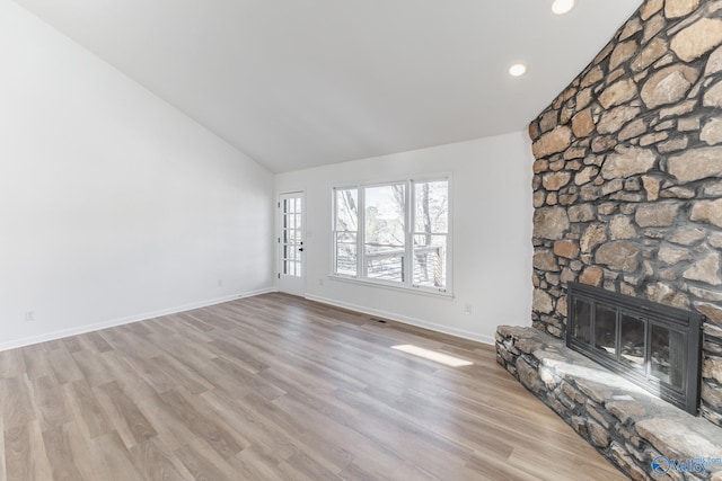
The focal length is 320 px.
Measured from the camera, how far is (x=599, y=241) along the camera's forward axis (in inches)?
105

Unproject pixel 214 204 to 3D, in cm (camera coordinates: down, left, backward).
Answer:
(-64, 261, -570)

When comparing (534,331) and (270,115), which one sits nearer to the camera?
(534,331)

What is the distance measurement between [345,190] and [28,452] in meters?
4.56

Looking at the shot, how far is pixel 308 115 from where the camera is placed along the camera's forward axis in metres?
4.38

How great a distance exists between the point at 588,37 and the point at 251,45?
123 inches

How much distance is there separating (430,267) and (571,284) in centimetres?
178

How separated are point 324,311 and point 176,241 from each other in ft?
8.78

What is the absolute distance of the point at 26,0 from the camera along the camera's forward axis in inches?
146

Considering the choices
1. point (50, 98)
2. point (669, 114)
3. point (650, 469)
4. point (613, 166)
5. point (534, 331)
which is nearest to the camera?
point (650, 469)

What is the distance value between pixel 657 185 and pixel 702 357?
1.12 m

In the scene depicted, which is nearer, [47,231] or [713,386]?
[713,386]

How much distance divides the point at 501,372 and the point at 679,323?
4.82ft

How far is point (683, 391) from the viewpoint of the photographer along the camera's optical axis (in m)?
1.98

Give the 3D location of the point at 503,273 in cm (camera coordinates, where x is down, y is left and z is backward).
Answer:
(38, -167, -374)

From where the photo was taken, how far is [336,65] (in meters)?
3.33

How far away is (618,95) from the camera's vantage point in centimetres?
247

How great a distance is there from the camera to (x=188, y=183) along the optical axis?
536cm

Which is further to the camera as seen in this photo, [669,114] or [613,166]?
[613,166]

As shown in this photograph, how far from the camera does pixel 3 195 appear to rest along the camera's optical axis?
3.74m

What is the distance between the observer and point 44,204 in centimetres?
401

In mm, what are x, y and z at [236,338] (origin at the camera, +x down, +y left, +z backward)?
(1245, 1581, -4047)

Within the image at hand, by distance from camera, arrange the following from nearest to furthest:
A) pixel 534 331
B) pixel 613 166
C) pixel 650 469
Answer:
pixel 650 469 < pixel 613 166 < pixel 534 331
